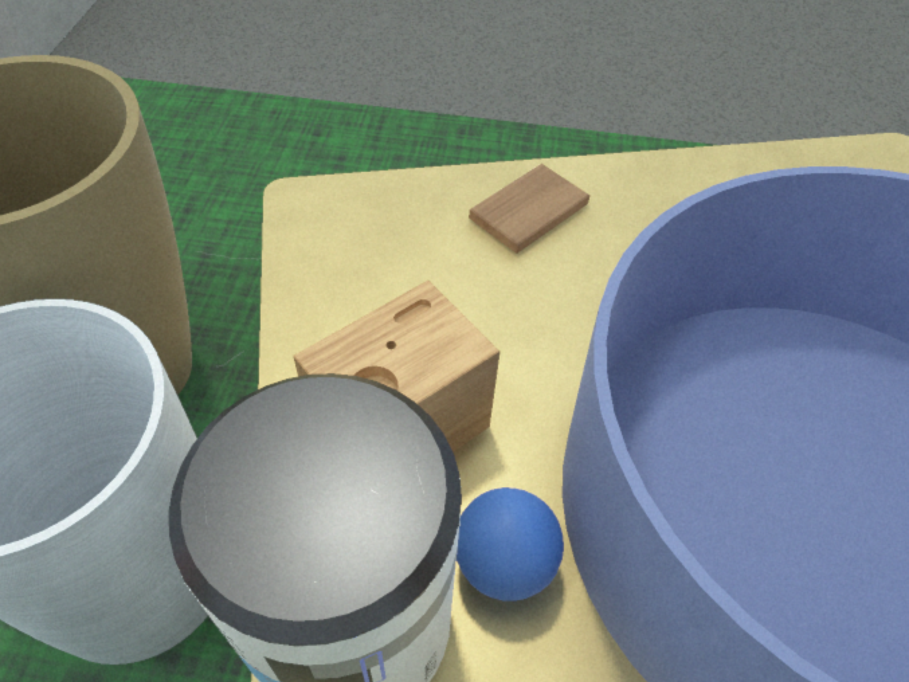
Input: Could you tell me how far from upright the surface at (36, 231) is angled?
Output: 1°
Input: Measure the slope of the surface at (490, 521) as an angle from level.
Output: 23°
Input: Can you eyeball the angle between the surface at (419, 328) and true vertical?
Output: 90°
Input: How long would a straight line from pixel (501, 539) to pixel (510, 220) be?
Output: 190 millimetres
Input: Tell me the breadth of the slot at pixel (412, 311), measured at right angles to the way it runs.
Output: 6 millimetres
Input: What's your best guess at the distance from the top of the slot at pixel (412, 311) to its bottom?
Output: 3 millimetres
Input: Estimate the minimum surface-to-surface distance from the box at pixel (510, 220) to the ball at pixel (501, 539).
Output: 145 millimetres
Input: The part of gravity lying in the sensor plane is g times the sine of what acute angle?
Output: 37°
